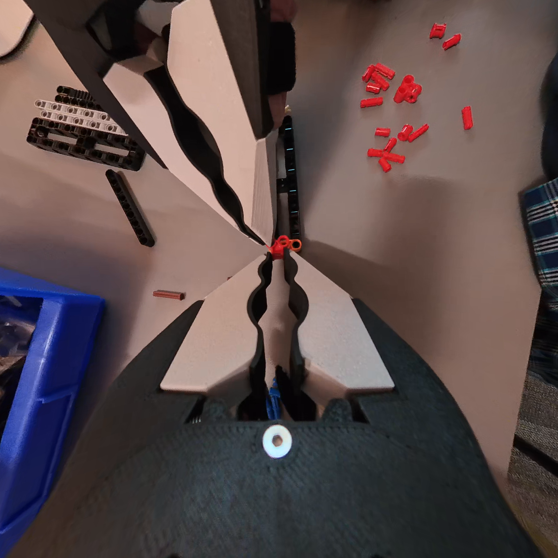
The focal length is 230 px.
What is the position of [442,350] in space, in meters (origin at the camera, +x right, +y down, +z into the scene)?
(0.111, 0.049, 0.160)

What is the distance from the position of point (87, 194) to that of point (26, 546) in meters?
0.232

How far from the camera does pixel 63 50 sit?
9.6 centimetres

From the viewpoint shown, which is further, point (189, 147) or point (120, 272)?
point (120, 272)

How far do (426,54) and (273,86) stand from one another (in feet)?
0.541

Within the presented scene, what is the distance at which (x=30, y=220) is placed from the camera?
0.204 meters

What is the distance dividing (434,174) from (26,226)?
33.4 cm

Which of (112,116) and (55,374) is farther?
(55,374)

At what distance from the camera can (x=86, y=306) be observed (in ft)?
0.497

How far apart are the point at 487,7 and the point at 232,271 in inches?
10.65

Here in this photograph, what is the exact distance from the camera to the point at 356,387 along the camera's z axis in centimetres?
6.3

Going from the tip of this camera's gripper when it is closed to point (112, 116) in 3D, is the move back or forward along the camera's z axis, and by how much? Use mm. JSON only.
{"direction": "back", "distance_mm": 41}

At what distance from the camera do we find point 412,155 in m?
0.171

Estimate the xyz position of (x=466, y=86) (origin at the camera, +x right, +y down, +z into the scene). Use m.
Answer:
(0.136, -0.140, 0.170)

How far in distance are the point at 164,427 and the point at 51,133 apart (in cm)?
28.1

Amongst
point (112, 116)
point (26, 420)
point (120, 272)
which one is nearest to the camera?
point (112, 116)

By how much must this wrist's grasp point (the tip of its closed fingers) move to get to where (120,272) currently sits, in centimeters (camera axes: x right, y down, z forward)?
(-13.0, 1.0, 3.9)

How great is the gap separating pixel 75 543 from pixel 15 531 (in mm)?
201

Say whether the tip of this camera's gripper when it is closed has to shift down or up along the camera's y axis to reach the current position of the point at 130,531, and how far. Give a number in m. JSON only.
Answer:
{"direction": "down", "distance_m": 0.057}

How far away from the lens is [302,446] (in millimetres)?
48

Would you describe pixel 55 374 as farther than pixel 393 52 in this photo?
No

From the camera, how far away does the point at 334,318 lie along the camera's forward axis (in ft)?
0.281

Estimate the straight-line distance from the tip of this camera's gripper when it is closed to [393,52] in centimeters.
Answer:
18.1

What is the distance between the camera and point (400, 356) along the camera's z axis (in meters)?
0.072

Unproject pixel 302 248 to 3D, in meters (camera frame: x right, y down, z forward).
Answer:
(0.018, -0.023, 0.176)

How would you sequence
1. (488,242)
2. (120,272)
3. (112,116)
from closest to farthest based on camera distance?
(112,116) → (488,242) → (120,272)

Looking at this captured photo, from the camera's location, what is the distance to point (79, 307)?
147mm
